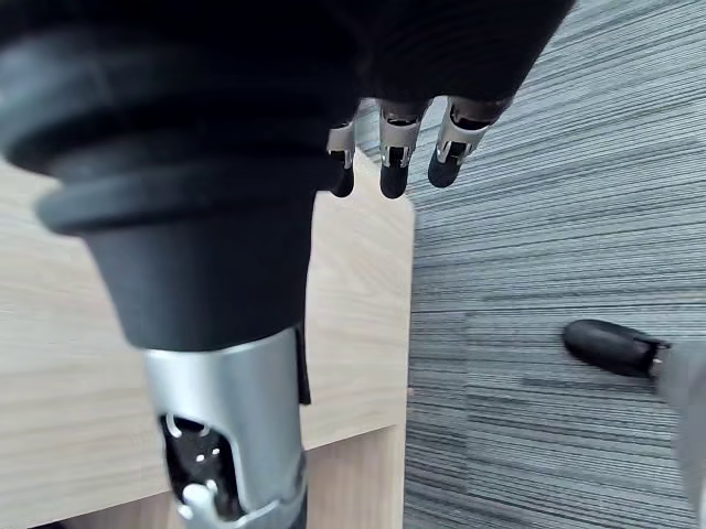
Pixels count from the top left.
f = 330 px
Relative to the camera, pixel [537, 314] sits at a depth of 22 inches.
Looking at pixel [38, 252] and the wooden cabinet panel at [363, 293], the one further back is the wooden cabinet panel at [363, 293].
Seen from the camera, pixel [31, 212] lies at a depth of 8 inches.
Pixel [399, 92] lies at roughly 3 inches from the camera.
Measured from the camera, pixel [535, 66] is 26 inches away.
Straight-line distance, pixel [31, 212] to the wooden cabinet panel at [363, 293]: 15 inches.
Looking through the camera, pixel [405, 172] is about 7 inches away.
